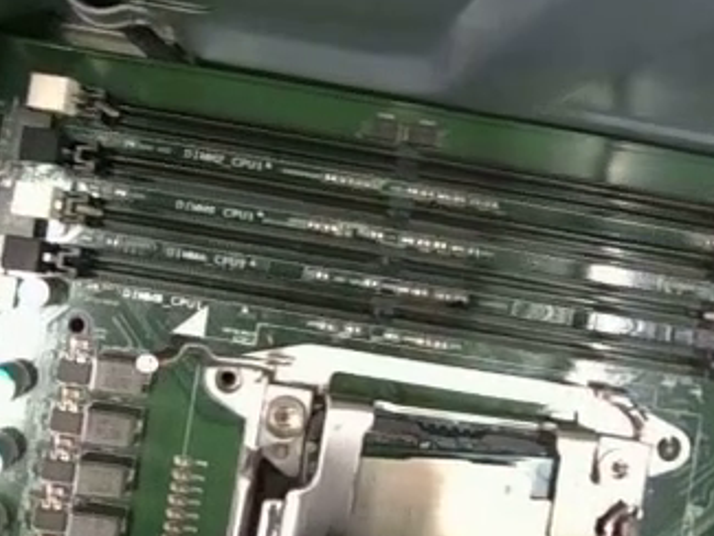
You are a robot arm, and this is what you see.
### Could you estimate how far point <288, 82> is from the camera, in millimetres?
about 179 mm

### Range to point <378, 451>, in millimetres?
about 175 mm

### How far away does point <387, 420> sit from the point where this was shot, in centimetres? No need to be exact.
about 18 cm

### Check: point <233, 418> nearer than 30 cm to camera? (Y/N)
Y

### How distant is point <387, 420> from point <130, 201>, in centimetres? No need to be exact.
about 7 cm

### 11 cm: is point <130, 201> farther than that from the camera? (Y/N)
Y

